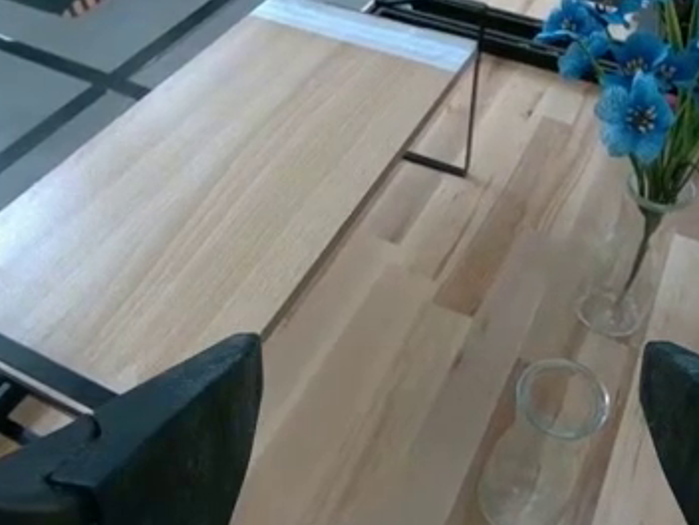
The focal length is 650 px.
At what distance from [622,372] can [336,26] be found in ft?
1.203

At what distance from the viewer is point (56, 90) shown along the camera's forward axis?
7.252ft

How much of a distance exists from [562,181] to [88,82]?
2.017 meters

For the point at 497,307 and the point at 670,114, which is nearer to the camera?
the point at 670,114

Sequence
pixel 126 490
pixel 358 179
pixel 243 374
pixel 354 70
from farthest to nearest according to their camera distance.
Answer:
pixel 354 70 → pixel 358 179 → pixel 243 374 → pixel 126 490

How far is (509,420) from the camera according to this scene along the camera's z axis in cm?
46.6

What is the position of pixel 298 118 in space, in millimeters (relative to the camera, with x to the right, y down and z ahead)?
(-35, -103, 465)

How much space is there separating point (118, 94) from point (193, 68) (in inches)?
72.48

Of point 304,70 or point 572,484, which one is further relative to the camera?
point 304,70

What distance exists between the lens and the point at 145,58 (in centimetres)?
232.4

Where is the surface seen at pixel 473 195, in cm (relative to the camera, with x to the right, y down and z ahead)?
(12.2, -6.5, 61.9)

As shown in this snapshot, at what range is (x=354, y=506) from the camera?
0.433 metres

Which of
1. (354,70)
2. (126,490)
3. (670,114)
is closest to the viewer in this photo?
(126,490)

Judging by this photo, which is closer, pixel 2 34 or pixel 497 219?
pixel 497 219

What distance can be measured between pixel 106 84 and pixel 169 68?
0.215 meters

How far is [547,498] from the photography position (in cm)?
42.7

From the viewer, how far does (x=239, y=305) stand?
14.13 inches

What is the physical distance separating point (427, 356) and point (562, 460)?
12.6 centimetres

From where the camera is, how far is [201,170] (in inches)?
16.95

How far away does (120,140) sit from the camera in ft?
1.490

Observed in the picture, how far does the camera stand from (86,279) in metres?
0.374

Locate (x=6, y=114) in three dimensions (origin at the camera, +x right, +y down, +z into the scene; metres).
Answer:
(-1.087, -0.473, 2.137)

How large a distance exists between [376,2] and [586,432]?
0.668 m
